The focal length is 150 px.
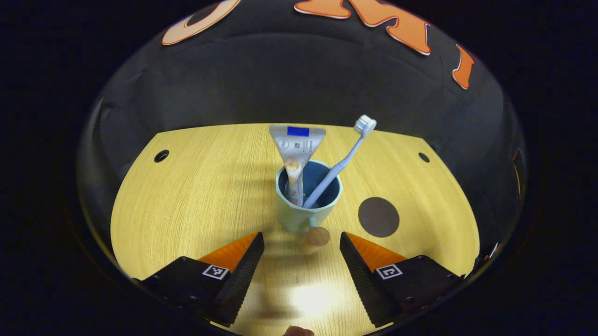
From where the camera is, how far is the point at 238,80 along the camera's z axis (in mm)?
293

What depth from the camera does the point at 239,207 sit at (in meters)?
0.262

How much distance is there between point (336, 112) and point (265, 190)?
0.324 metres

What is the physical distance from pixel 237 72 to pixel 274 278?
1.629 feet

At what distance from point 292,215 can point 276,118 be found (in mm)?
342

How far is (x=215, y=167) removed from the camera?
32.3 cm

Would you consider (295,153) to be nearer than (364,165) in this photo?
Yes

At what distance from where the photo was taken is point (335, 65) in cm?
26.8

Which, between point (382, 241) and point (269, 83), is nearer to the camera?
point (382, 241)

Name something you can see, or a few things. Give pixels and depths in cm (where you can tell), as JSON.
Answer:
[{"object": "toothpaste", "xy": [295, 154], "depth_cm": 14.3}, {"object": "round wooden handle", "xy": [316, 239]}, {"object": "cup", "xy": [306, 205]}, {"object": "dark round coaster", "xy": [378, 216], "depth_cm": 26.7}]

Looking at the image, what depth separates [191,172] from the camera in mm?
302

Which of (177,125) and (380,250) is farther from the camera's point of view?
(177,125)

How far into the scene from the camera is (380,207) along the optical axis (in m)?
0.284

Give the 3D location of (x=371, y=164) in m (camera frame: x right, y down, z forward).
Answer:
(0.201, -0.023, 0.382)

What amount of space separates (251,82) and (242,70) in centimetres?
4.7

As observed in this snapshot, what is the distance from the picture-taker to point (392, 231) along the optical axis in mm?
242

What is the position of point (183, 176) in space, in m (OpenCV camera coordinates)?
(-0.287, 0.014, 0.290)

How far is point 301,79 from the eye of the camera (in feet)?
1.006
